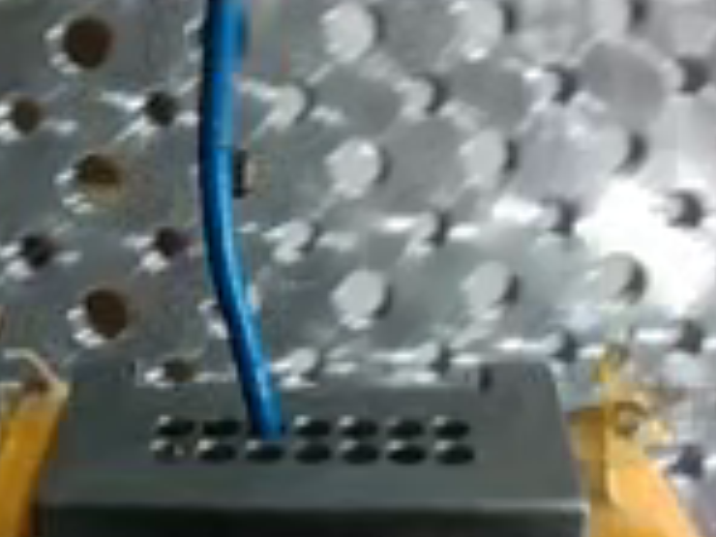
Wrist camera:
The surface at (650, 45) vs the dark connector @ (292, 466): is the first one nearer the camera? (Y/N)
N.
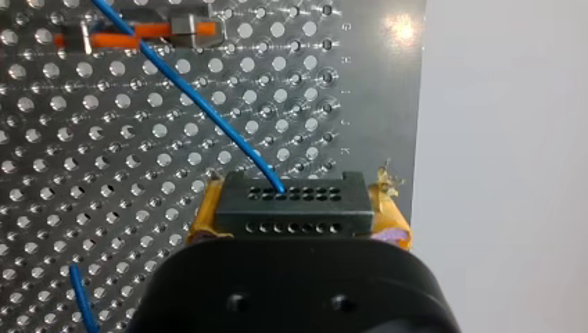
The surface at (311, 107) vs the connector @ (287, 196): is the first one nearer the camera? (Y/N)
N.
